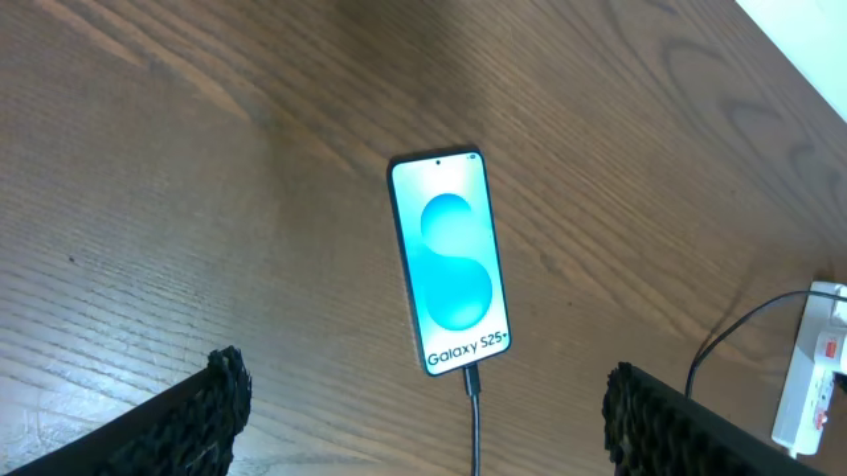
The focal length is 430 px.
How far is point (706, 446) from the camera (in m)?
0.064
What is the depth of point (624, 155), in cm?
39.0
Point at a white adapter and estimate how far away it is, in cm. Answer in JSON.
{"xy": [818, 357], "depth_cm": 49.2}
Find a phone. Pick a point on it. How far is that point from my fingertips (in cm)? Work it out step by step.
Where the fingertips would meet: at (422, 390), depth ~ 9.5 cm
Phone: at (437, 179), depth ~ 30.5 cm
Ahead = object depth - fingertip depth = 30.5 - 9.5 = 21.0 cm
Right of the fingertips ~ 0.8 cm
Down from the fingertips ~ -7.6 cm
Straight-line distance = sqrt(ahead**2 + right**2 + down**2) = sqrt(21.0**2 + 0.8**2 + (-7.6)**2) = 22.3 cm
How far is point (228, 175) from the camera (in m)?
0.258
